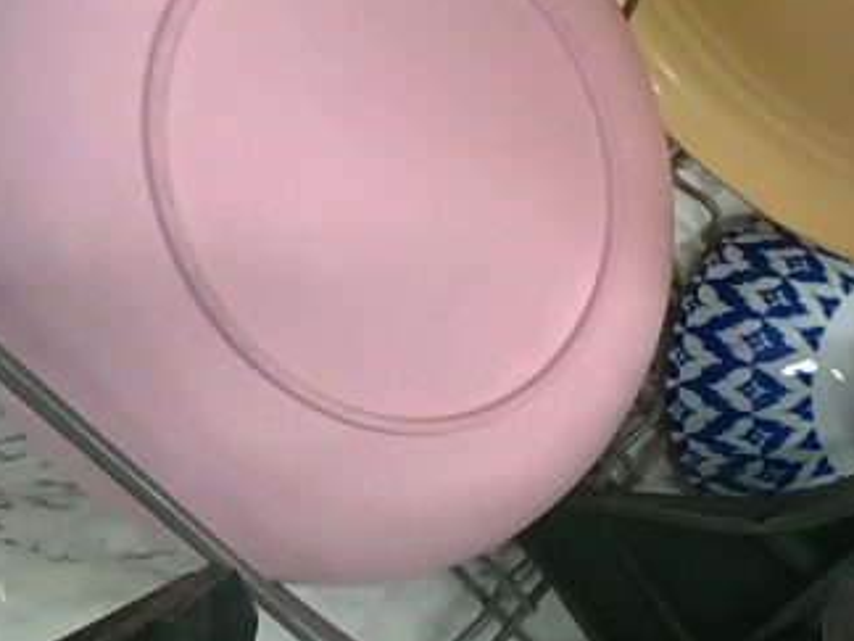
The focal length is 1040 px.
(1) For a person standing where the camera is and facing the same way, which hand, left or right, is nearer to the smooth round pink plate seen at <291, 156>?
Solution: left
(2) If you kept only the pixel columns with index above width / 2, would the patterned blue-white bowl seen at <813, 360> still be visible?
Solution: yes
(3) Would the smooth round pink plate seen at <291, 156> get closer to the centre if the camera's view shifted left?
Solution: yes
